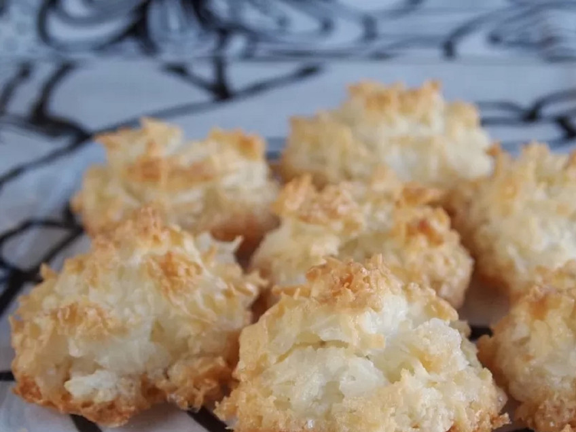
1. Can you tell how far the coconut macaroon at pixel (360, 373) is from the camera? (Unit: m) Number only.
0.207
